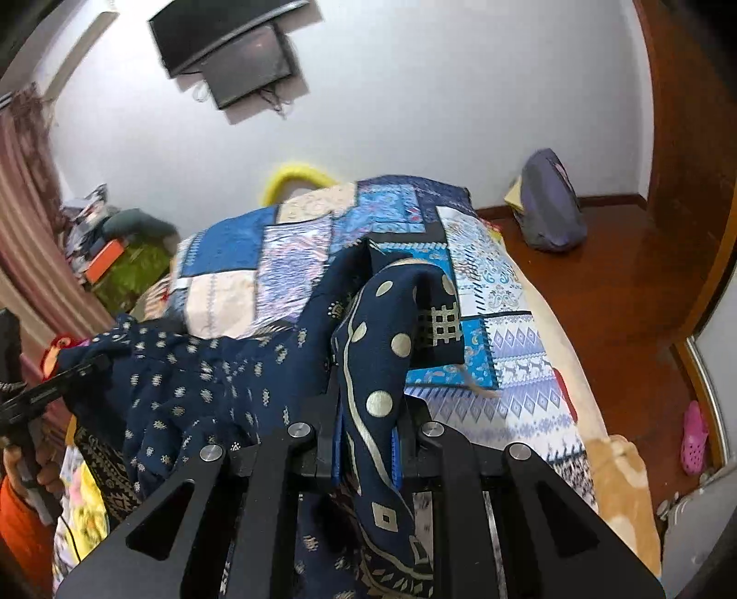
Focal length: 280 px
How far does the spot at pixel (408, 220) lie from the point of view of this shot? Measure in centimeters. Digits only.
50.7
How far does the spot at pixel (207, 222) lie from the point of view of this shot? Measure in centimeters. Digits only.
141.3
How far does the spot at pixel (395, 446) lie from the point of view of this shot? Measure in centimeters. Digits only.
7.2
